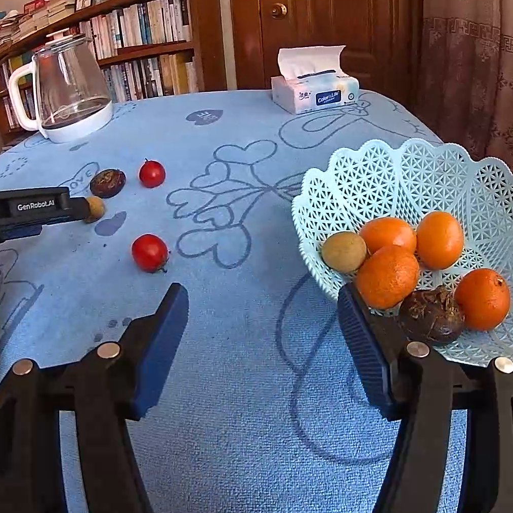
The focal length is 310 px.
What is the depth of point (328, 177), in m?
0.233
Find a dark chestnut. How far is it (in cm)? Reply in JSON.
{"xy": [430, 314], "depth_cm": 14.1}
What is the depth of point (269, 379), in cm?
15.0
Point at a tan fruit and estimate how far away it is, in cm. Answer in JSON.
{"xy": [344, 251], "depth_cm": 17.7}
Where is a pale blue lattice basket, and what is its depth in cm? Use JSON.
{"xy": [491, 183], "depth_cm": 22.0}
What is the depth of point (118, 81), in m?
1.247
